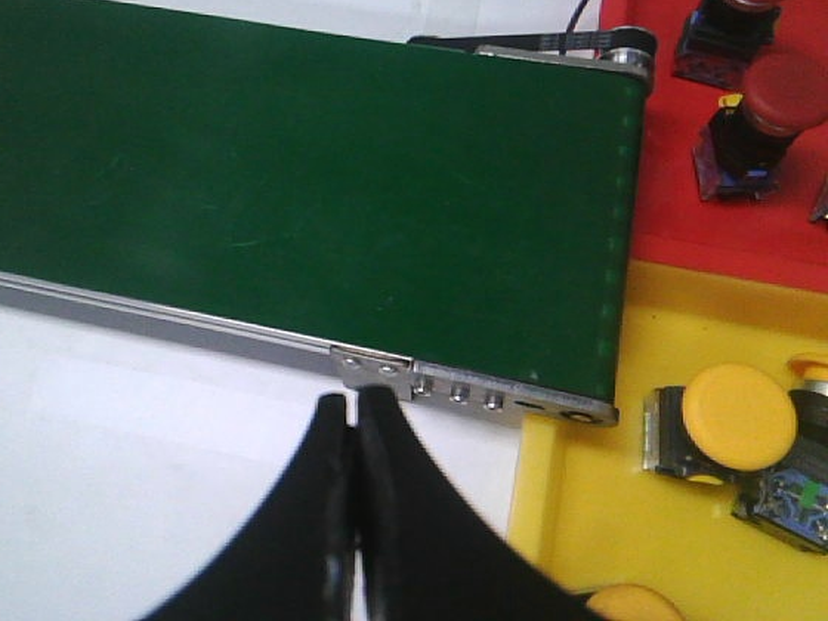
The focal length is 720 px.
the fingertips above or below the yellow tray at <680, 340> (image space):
below
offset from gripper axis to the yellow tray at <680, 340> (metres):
right: 0.15 / down: 0.09
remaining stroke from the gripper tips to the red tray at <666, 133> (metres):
0.28
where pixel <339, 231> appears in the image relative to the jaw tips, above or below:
above
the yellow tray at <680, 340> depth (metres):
0.35
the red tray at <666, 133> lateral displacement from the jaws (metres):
right: 0.17
